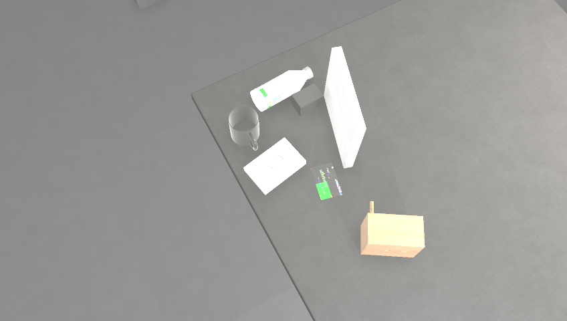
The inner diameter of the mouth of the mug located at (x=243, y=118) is 0.067 meters.
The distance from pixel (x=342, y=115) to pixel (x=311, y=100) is 0.133 meters.
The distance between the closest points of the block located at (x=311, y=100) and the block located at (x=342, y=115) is 0.010 meters.
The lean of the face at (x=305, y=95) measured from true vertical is 90°.
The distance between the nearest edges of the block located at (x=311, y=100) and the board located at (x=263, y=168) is 0.078 meters.
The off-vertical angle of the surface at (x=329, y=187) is 90°.
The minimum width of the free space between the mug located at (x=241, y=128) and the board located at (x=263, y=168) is 0.015 meters.
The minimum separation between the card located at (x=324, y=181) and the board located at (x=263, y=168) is 0.016 meters.
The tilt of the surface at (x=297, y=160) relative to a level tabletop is 0°.
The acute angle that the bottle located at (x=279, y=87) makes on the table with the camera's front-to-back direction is 55°.
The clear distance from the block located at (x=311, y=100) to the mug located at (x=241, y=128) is 0.106 meters.
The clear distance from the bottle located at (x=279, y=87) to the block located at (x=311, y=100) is 0.009 meters.
